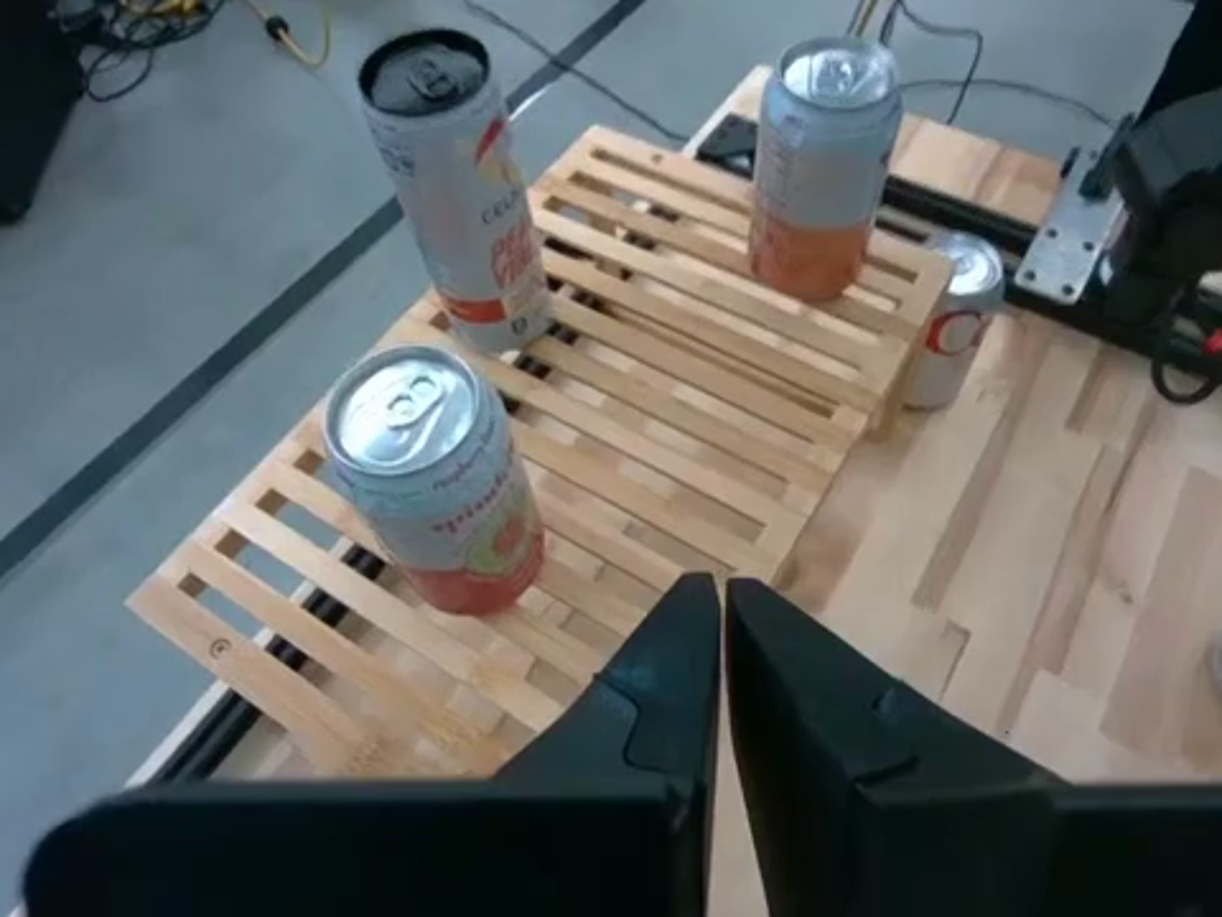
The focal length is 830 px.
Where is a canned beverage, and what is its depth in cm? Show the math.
Position in the image: (416, 421)
Opposite edges: (370, 521), (510, 441)
Span in pixels = √((510 − 370)² + (521 − 441)²) = 161 px
Physical span ≈ 5.5 cm
Depth = focal length × physical span ÷ span in pixels = 830 × 5.5 ÷ 161 = 28.4 cm
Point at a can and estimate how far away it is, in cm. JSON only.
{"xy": [439, 115], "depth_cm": 31.9}
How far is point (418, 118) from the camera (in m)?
0.32
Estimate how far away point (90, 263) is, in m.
1.94
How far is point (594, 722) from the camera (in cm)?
6.6
